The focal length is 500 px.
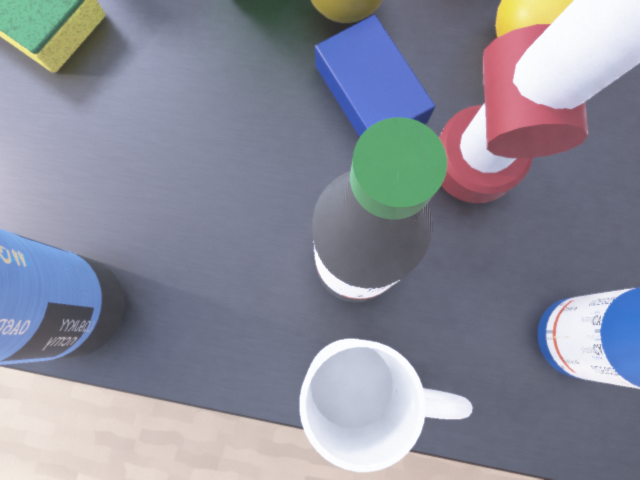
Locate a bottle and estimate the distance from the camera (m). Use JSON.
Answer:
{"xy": [379, 210], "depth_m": 0.166}

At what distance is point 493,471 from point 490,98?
88.8 cm

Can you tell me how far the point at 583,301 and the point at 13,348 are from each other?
0.34 meters

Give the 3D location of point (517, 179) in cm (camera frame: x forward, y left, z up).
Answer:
(36.4, -14.2, 4.4)

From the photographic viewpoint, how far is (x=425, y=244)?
0.24 metres

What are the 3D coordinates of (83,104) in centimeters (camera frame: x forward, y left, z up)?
(41.3, 19.4, 11.1)

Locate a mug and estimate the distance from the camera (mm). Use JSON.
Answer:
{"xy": [368, 405], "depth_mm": 364}

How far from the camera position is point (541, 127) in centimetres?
26.3

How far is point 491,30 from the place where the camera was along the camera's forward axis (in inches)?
16.64

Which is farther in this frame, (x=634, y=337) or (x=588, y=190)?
(x=588, y=190)

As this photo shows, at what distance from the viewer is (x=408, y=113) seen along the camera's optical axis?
1.233 ft

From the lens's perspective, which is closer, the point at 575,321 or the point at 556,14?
the point at 575,321

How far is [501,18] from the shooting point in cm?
38.3

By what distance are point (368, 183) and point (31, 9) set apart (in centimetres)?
37.0

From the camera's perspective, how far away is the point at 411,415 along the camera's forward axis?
0.28 m

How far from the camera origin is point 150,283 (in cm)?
38.6

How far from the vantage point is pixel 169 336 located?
378 mm

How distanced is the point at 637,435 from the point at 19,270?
0.41 meters

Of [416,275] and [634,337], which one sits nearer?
[634,337]
